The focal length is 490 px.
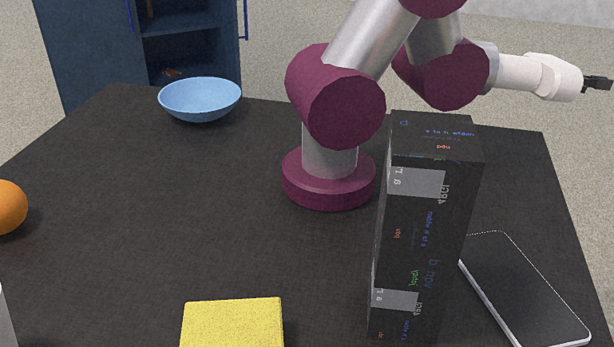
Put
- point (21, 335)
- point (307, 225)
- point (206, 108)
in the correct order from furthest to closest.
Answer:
1. point (206, 108)
2. point (307, 225)
3. point (21, 335)

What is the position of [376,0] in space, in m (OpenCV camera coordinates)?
(0.073, -0.181, 0.520)

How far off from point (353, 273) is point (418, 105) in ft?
5.89

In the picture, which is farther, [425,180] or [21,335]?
[21,335]

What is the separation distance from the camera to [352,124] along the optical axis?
1.848 ft

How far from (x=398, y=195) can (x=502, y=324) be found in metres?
0.20

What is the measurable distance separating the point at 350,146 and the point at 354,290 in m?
0.17

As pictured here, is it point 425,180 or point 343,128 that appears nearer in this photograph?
point 425,180

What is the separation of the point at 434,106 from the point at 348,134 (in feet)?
0.50

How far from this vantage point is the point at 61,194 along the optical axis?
64.0 centimetres

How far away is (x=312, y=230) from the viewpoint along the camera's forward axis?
1.941 feet

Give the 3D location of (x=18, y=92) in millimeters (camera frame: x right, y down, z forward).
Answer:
(-1326, -375, 2260)

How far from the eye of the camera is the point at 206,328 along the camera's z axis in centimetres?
42.5

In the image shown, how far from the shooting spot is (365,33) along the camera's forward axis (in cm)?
53.1

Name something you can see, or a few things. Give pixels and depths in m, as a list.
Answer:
- bowl (200, 98): 0.858 m
- box (421, 222): 0.384 m
- phone (519, 296): 0.504 m

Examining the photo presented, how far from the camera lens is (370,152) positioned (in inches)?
29.09

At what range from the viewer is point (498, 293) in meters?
0.51

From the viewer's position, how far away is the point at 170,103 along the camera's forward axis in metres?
0.82
